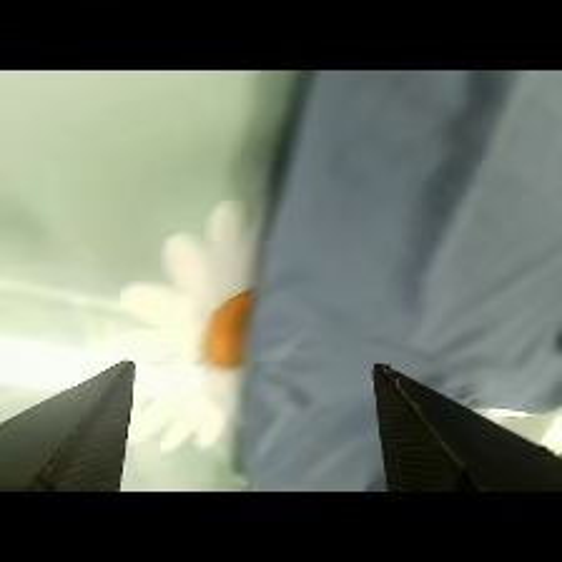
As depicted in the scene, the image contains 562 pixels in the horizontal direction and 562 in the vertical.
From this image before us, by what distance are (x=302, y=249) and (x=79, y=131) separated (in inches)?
4.16

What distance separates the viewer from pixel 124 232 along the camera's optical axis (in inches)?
7.17

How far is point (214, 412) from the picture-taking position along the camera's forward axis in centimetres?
25.5

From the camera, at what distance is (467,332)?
1.231 ft

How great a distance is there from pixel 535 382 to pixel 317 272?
0.349 m

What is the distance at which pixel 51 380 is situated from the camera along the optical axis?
0.633 ft

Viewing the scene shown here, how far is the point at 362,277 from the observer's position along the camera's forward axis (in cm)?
27.4

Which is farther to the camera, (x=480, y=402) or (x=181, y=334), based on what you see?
(x=480, y=402)

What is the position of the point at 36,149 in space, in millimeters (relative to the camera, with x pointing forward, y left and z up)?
(154, 57, 36)

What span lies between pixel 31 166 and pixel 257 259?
9.3cm

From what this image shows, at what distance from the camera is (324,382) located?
0.982 feet

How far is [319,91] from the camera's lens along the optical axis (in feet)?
0.673

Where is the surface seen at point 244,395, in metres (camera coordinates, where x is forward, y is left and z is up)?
(0.262, 0.008, -0.045)

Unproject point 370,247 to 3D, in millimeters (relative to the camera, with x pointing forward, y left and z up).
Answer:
(267, -48, 19)

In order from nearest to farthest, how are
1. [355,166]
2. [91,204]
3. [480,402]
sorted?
[91,204], [355,166], [480,402]

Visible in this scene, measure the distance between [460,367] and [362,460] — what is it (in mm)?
90

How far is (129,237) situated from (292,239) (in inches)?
2.80

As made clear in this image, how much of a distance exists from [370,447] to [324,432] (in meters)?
0.061

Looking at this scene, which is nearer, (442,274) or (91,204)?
(91,204)

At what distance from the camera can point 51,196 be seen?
6.38 inches

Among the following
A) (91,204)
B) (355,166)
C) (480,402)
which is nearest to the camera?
(91,204)

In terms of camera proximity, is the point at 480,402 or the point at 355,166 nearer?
the point at 355,166

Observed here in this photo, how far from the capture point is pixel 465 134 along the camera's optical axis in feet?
0.884
